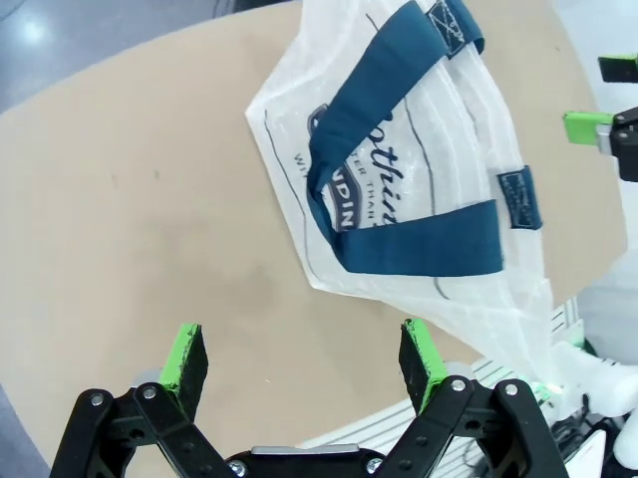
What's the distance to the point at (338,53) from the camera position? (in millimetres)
265
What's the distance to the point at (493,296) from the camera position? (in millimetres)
194
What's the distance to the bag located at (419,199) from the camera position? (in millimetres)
234
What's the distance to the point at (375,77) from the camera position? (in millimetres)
206
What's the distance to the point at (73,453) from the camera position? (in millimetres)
66
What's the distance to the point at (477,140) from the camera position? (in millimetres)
177
